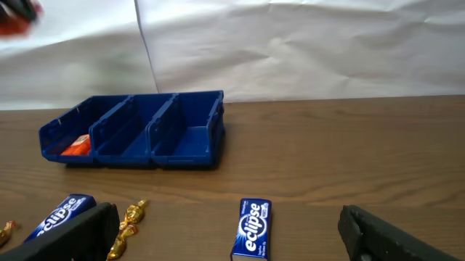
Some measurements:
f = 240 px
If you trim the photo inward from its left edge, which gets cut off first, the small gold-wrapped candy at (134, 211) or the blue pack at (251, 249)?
The small gold-wrapped candy.
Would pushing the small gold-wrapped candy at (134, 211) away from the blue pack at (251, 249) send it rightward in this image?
No.
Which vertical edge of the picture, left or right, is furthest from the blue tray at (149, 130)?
Right.
